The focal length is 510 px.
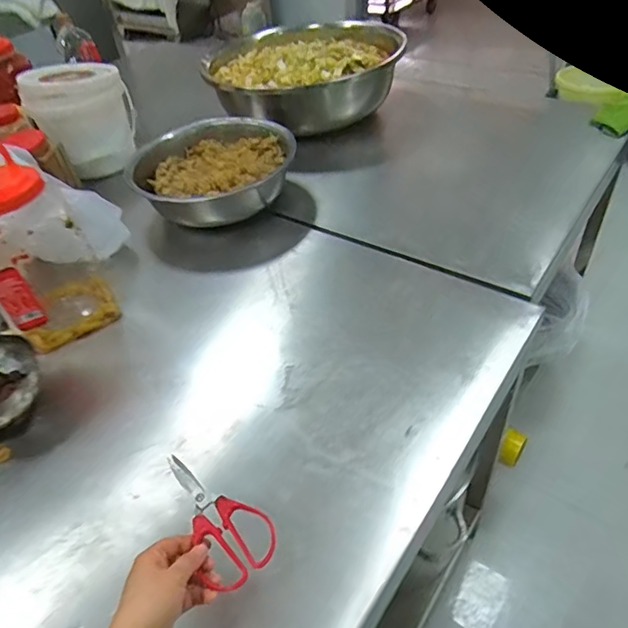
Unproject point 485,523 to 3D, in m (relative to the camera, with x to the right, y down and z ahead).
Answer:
(0.452, 0.553, 1.350)

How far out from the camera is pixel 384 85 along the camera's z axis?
1.322 metres

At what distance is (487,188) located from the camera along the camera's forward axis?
3.856 feet

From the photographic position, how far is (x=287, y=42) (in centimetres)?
146.8

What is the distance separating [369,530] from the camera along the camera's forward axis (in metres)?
0.588

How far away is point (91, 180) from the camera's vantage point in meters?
1.226

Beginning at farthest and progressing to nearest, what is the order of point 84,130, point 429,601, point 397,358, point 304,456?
1. point 84,130
2. point 429,601
3. point 397,358
4. point 304,456

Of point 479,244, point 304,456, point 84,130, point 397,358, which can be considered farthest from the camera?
point 84,130

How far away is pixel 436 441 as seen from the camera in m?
0.653

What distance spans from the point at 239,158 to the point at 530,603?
4.070ft

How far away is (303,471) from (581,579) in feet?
3.240

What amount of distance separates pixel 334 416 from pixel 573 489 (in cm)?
100.5

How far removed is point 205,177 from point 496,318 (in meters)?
0.655

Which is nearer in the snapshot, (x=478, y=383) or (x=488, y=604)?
(x=478, y=383)

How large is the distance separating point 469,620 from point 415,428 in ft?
2.785

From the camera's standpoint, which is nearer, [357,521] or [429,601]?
[357,521]

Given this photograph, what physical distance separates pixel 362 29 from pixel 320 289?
0.902m

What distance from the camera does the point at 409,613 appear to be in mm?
1017

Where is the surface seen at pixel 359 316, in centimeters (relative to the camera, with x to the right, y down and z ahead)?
(7.4, 0.4, 83.0)

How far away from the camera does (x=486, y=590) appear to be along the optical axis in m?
1.254

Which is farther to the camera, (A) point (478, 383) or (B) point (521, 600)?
(B) point (521, 600)

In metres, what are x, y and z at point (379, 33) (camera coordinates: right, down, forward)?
(0.178, -0.762, 1.393)

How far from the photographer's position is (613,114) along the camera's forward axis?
1193mm
